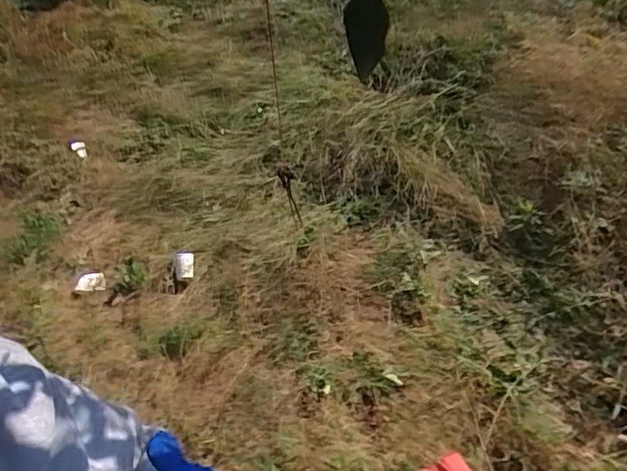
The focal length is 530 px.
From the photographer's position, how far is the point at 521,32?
2.269m

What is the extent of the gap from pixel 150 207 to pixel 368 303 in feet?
2.910

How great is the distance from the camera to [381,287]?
5.031 ft

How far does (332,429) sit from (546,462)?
46.5 centimetres

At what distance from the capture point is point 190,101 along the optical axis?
2608mm

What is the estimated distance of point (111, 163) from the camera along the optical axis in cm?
214.7

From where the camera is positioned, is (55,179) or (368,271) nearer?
(368,271)

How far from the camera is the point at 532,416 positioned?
1212 mm

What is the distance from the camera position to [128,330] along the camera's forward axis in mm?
1551

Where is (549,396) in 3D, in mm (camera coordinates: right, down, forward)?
(570, 389, 1288)

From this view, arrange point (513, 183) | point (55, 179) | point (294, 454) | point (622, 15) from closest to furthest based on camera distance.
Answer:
point (294, 454) → point (513, 183) → point (55, 179) → point (622, 15)

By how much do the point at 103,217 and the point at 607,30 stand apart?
7.028ft

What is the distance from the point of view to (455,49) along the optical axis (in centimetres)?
226.4

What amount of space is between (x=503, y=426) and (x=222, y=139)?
1580 millimetres

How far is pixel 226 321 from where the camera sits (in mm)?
1535

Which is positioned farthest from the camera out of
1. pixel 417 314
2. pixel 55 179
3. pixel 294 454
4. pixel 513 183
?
pixel 55 179

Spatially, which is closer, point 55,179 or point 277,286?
point 277,286

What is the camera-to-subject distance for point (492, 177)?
1801 millimetres

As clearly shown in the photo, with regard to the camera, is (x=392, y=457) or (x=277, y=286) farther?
(x=277, y=286)

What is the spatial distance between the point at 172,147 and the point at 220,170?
24.9 centimetres

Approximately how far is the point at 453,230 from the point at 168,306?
3.034 feet

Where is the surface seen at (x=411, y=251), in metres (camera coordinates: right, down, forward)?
(0.296, 0.048, 1.609)

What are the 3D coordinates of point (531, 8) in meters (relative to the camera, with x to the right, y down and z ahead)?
(1.022, -1.061, 2.495)
